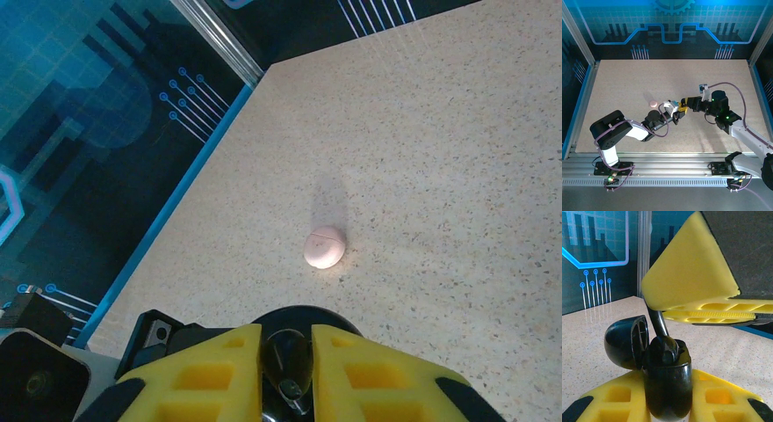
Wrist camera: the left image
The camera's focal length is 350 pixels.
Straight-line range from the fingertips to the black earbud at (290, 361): 1.2 cm.
